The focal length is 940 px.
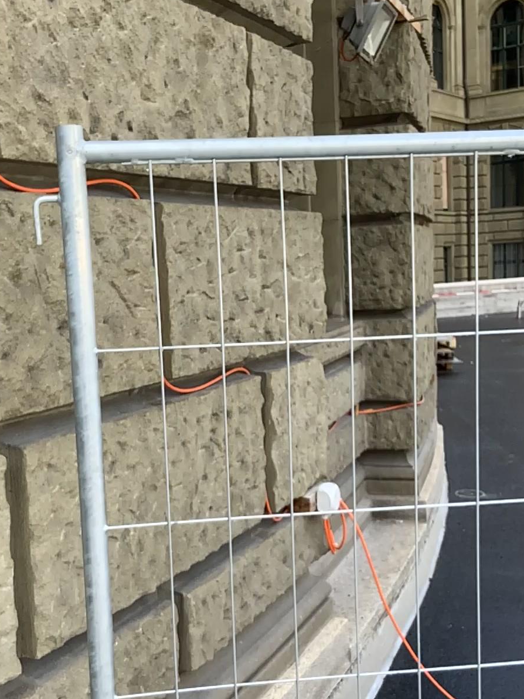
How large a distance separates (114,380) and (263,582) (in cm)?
105

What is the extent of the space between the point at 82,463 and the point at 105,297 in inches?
32.8

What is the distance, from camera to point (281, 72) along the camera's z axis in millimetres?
3093

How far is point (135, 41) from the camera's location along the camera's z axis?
226 cm

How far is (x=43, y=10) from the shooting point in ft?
6.36

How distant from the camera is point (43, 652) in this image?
6.44 ft

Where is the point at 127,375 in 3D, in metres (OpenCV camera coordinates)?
(-0.32, 0.06, 2.24)

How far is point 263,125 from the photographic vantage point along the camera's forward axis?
2.97 metres

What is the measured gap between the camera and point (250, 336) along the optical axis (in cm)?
283

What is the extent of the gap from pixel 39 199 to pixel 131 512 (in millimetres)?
765

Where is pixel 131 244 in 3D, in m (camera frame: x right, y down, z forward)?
(-0.31, -0.25, 2.26)

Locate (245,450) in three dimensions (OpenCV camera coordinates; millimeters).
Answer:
(-48, 302, 2801)

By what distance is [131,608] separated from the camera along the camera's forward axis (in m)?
2.24

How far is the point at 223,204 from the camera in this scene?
9.25 ft

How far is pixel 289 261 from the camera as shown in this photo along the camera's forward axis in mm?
3093
